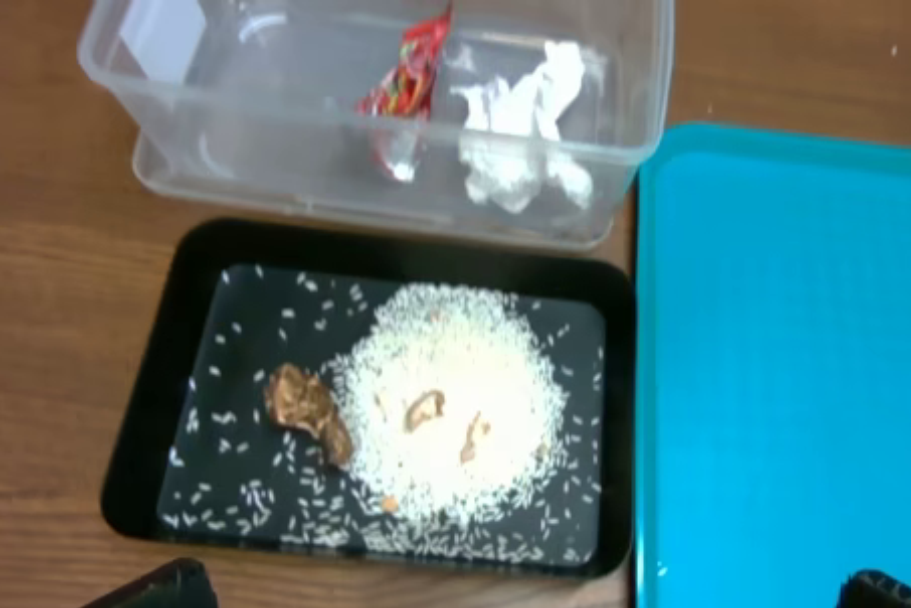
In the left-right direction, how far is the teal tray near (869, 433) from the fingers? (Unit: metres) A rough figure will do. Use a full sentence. Lining my fingers up with the teal tray near (869, 433) takes a sideways move of 0.22m to the right.
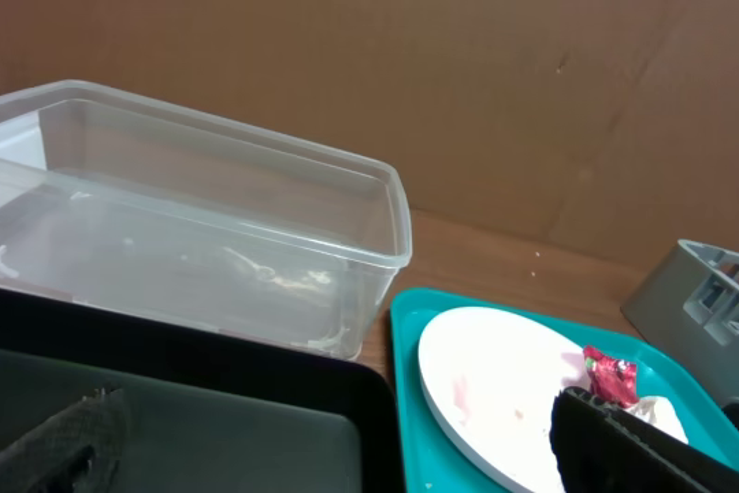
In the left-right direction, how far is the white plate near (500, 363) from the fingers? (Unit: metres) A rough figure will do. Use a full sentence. Lining my fingers up with the white plate near (500, 363) takes a sideways move of 0.13m to the right.
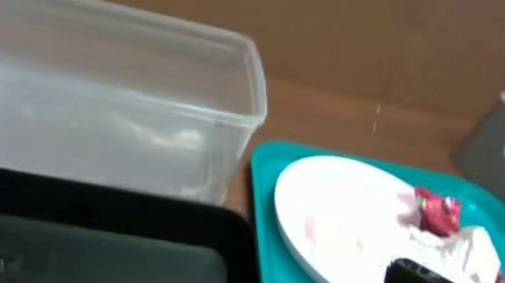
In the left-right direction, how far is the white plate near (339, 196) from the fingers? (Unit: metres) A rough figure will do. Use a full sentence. Lining my fingers up with the white plate near (339, 196) takes a sideways move of 0.14m to the right.
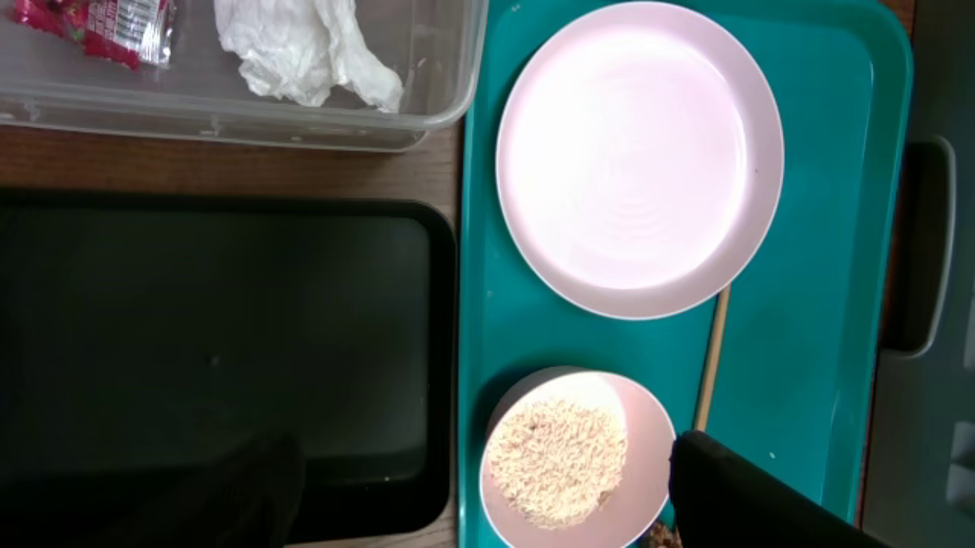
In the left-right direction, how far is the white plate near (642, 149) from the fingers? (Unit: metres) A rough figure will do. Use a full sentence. Lining my fingers up with the white plate near (642, 149) takes a sideways move of 0.10m to the right.
